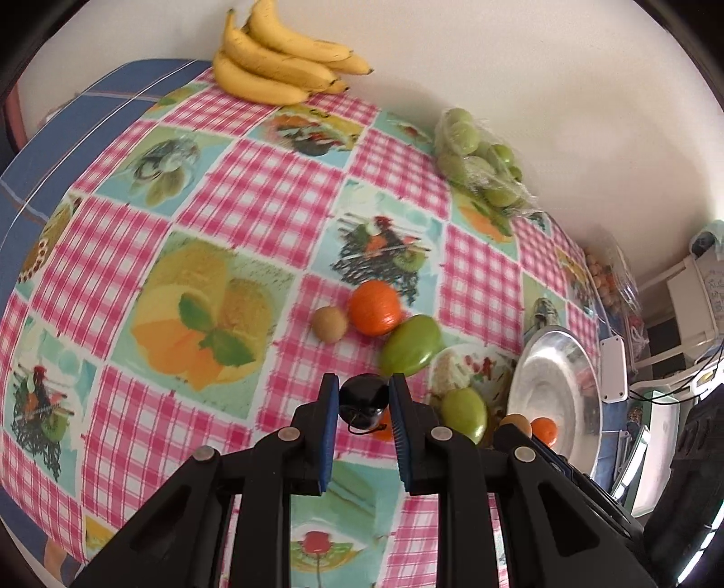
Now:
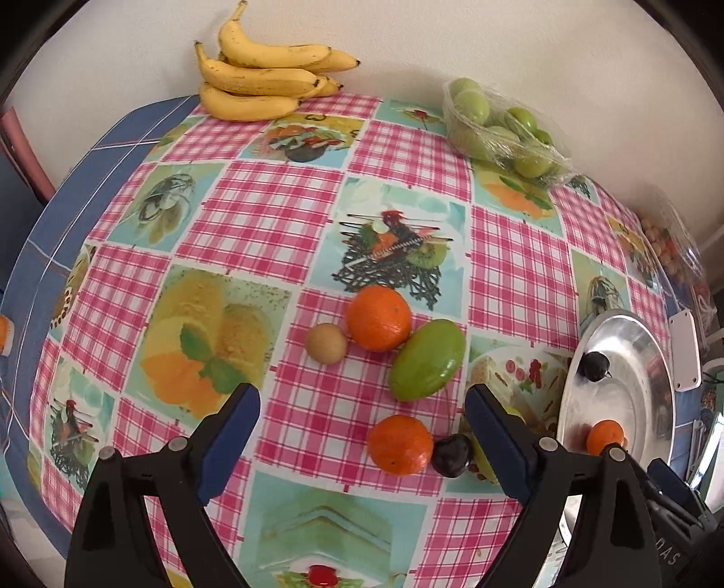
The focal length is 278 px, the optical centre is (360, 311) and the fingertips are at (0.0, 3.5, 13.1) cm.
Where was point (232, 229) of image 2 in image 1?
[238, 205]
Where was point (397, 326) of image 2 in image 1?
[390, 317]
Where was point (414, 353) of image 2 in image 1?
[401, 342]
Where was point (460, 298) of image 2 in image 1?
[433, 300]
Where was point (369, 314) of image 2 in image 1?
[369, 304]
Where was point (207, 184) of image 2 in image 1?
[213, 156]
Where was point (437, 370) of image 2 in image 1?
[419, 357]
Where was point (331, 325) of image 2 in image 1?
[330, 310]
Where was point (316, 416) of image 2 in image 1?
[314, 389]
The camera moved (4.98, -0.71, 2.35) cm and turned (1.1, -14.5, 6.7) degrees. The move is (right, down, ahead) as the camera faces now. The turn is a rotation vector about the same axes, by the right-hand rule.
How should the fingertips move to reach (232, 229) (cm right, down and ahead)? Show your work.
Match in image 1: (238, 205)
Lens distortion: large, but it has little effect on this depth
Corrected for the turn = (238, 205) rotated by (-1.1, 14.5, -6.7) degrees = (305, 229)
Disparity in x = 305 - 232 = 73 px
Pixels from centre = 305 - 360 = -55 px
Depth = (focal length * move right - pixels from centre * move ahead) / disparity = (278 * 4.98 - (-55) * 2.35) / 73 = (1384.44 - (-129.25)) / 73 = 1513.69 / 73 = 20.7 cm
Right of the camera: about -10.7 cm
Down from the camera: about -6.8 cm
Offset = (right, down, depth) - fingertips = (-10.7, -6.8, 20.7) - (0.0, 3.5, 13.1) = (-10.7, -10.3, 7.6) cm
Between the fingers? no
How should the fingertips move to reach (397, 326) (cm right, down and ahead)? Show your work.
Match in image 1: (390, 317)
Lens distortion: small
Corrected for the turn = (390, 317) rotated by (-1.1, 14.5, -6.7) degrees = (466, 315)
Disparity in x = 466 - 397 = 69 px
Pixels from centre = 466 - 360 = 106 px
Depth = (focal length * move right - pixels from centre * move ahead) / disparity = (278 * 4.98 - 106 * 2.35) / 69 = (1384.44 - 249.1) / 69 = 1135.34 / 69 = 16.5 cm
Right of the camera = (x - centre x) * depth / focal length = (397 - 360) * 16.5 / 278 = 2.2 cm
Down from the camera = (y - centre y) * depth / focal length = (326 - 311) * 16.5 / 278 = 0.9 cm
Offset = (right, down, depth) - fingertips = (2.2, 0.9, 16.5) - (0.0, 3.5, 13.1) = (2.2, -2.6, 3.4) cm
Between the fingers? no
